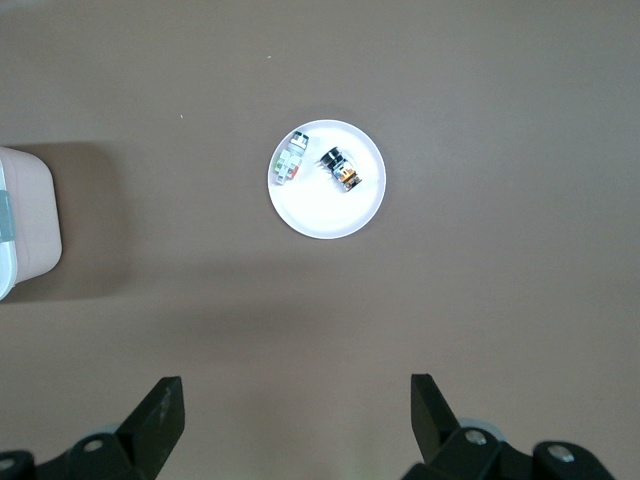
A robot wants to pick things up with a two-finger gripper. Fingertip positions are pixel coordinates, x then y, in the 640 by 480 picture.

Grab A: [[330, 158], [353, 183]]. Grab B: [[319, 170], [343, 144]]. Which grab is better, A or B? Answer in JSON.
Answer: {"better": "B", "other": "too_narrow"}

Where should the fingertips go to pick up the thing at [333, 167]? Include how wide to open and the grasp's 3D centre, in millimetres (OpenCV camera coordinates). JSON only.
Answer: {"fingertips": [[328, 179], [354, 159]], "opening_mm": 51, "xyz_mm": [30, -113, 612]}

